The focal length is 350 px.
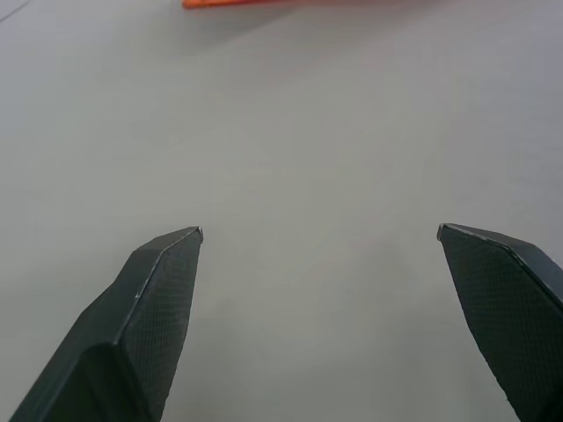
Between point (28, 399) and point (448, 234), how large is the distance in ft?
0.32

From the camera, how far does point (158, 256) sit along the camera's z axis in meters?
0.07

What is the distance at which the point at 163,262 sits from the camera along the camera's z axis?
0.234ft

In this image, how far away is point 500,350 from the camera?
7.3 centimetres

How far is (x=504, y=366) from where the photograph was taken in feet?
0.23

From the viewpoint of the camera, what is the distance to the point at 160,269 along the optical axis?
70 mm

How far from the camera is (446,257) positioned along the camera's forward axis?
9.8 centimetres

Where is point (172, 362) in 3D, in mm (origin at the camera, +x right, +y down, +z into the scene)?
(-23, 32, 73)

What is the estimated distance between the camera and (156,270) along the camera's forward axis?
68mm

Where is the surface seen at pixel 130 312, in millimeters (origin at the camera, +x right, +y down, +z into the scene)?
(-26, 17, 59)

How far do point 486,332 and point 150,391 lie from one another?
2.85 inches

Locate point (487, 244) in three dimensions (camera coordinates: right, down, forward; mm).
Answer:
(46, 7, 77)

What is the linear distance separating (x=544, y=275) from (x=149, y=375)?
0.07 m

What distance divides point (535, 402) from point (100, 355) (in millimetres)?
76

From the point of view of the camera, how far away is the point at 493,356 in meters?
0.07

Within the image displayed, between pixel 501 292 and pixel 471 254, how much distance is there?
1.3cm

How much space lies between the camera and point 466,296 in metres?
0.09
